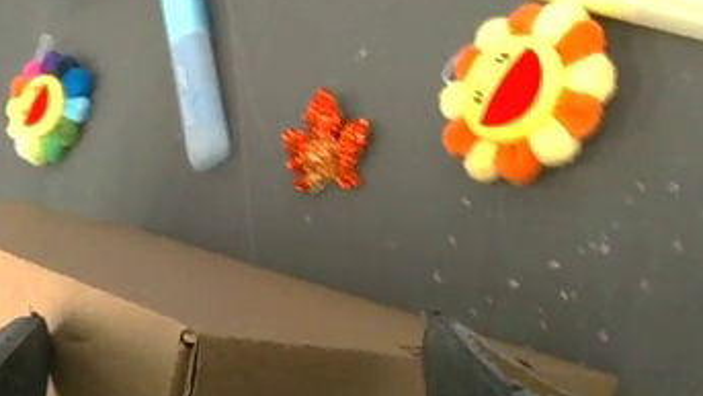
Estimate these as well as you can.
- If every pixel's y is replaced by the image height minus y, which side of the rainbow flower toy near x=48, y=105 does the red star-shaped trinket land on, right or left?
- right
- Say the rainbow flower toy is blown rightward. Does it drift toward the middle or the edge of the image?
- the middle
